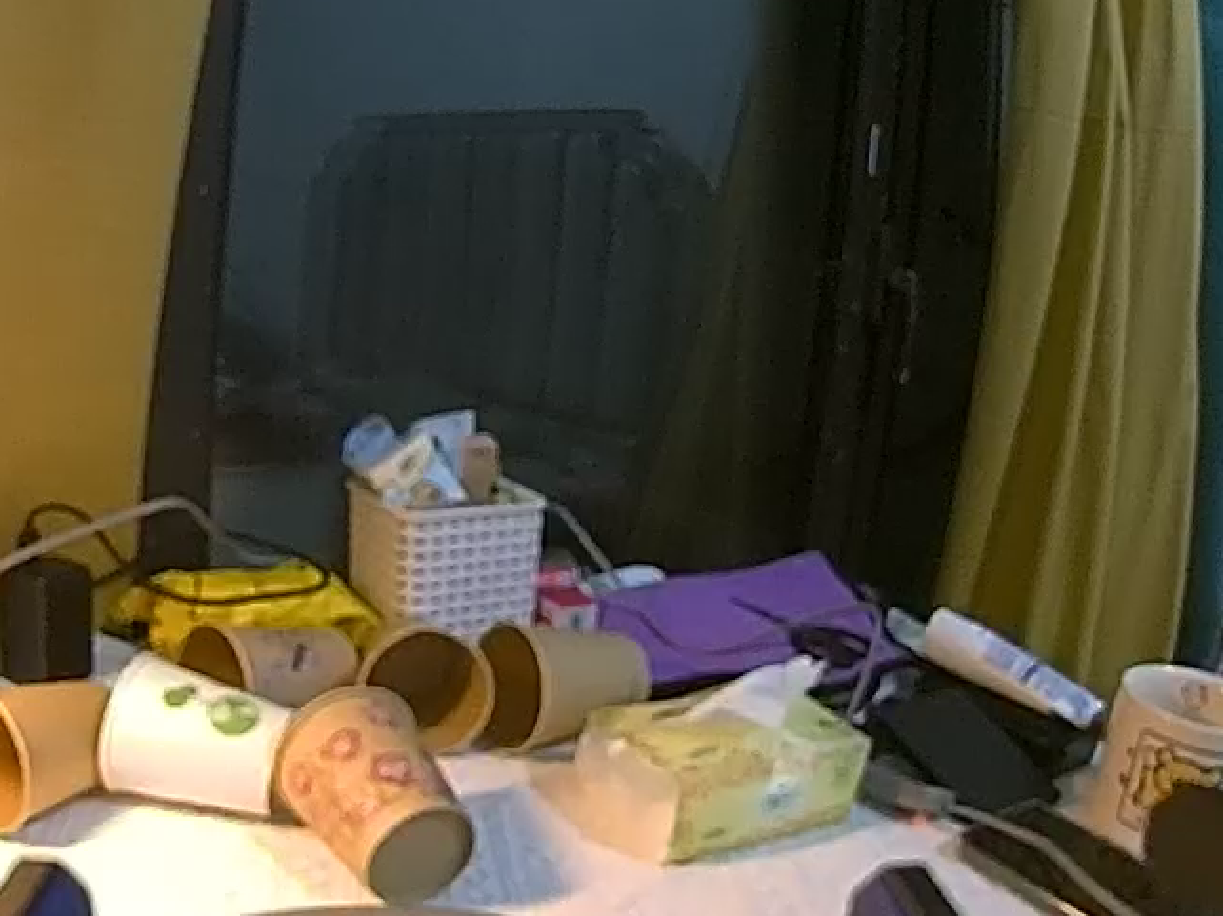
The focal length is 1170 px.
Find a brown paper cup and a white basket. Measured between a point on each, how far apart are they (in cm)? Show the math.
Brown paper cup: pixel (357, 777), depth ≈ 48.8 cm
White basket: pixel (463, 572), depth ≈ 70.1 cm
Offset in the image plane ≈ 9.9 cm
Depth offset = 70.1 − 48.8 = 21.3 cm
Distance = √(offset in the image plane² + depth offset²) = √(9.9² + 21.3²) = 23.5 cm
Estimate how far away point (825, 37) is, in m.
1.176
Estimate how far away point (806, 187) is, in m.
1.225
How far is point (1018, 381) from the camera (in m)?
1.126
